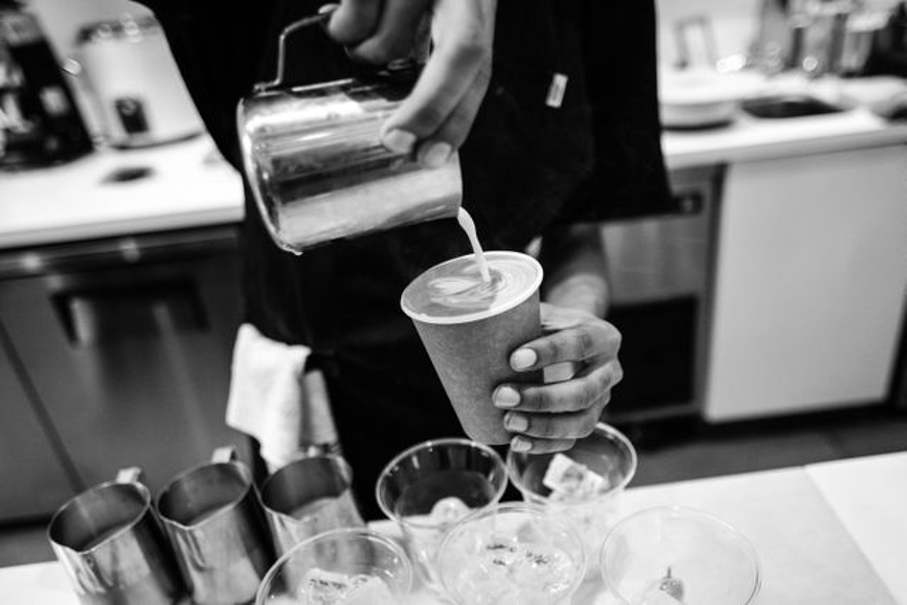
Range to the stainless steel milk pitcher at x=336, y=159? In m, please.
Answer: 0.495 metres.
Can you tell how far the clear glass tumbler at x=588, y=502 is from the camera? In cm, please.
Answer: 58.6 centimetres.
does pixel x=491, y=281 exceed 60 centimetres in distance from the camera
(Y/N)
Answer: N.
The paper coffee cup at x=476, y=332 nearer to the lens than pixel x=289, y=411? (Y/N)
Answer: Y.
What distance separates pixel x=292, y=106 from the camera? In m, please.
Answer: 0.509 metres.
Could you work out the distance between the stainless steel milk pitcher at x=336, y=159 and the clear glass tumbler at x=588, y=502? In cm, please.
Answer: 27.3 centimetres.
